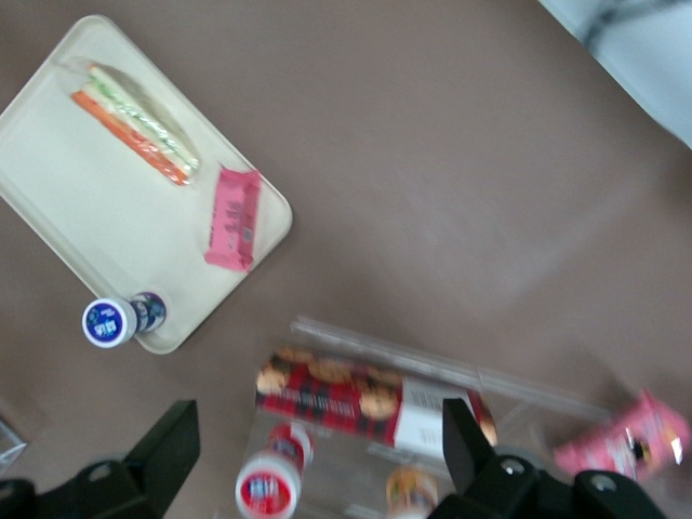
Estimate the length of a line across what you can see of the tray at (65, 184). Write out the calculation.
True size ≈ 38.6 cm
Opposite edges: (29, 82), (231, 291)
Apparent size = √((231 − 29)² + (291 − 82)²) = 291 px
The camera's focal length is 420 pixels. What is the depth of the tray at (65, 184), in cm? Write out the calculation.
Depth = focal length × true size / apparent size = 420 × 38.6 / 291 = 55.7 cm
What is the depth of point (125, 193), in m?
0.537
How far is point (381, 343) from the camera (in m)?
0.512
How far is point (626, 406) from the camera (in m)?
0.484
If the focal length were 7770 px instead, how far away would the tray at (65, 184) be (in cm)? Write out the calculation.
Depth = focal length × true size / apparent size = 7770 × 38.6 / 291 = 1030.7 cm
